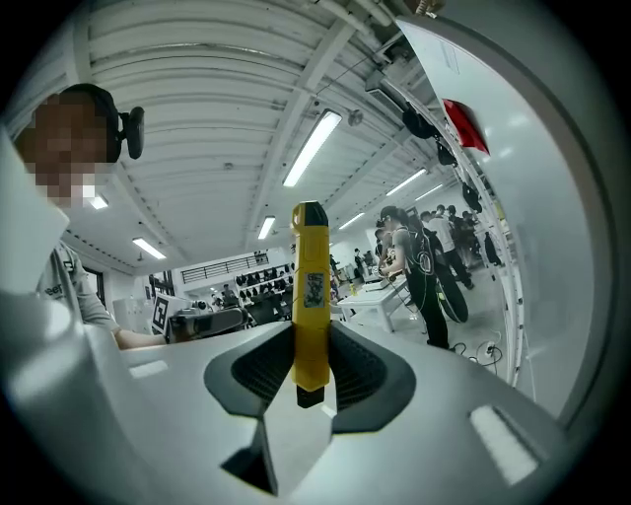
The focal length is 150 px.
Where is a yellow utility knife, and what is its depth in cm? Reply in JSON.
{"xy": [310, 297], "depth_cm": 9.9}
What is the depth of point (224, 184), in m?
2.045
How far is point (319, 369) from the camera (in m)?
0.089
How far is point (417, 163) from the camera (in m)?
3.140
